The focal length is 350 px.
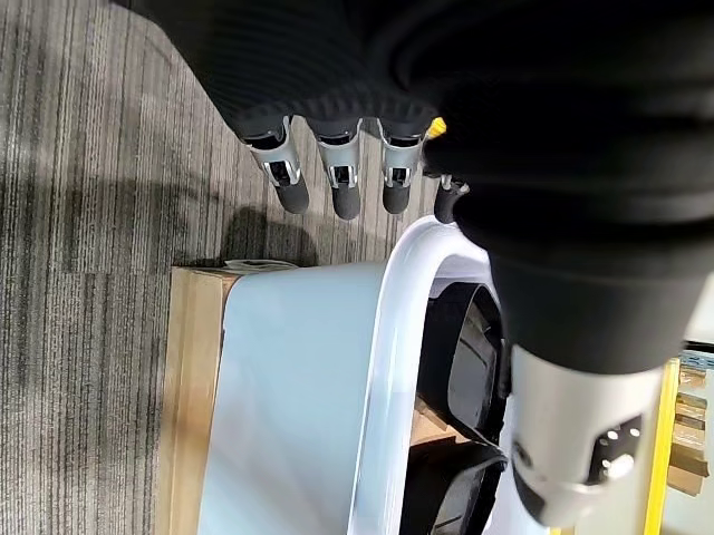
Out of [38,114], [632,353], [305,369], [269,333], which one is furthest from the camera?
[38,114]

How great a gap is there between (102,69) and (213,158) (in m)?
0.165

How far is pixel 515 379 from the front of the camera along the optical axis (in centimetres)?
6.7

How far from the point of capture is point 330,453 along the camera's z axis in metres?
0.237

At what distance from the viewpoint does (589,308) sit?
0.160 ft

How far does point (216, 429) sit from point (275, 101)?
39.7 centimetres

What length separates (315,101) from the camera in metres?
0.076

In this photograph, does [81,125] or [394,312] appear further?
[81,125]

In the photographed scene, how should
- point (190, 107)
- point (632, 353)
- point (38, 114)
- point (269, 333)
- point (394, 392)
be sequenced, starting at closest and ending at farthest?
point (632, 353) < point (394, 392) < point (269, 333) < point (38, 114) < point (190, 107)

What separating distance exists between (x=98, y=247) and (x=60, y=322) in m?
0.104

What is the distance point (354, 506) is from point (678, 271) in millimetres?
202

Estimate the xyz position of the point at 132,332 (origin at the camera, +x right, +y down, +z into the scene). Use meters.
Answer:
(-0.325, 0.064, 0.487)

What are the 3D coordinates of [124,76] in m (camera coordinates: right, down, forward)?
(-0.319, -0.283, 0.460)

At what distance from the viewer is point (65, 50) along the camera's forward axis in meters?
0.420

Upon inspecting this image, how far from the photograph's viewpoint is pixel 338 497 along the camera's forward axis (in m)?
0.224

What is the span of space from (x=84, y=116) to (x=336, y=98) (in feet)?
1.747

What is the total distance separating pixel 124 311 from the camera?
1.569ft

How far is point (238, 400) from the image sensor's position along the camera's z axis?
0.358 metres

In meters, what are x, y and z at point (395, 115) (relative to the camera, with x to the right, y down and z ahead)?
(0.008, -0.041, 0.082)

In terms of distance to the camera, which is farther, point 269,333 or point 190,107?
point 190,107

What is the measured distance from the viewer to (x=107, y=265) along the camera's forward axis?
1.514ft

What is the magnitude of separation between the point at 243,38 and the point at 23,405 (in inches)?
21.81

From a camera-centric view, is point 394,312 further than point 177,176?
No
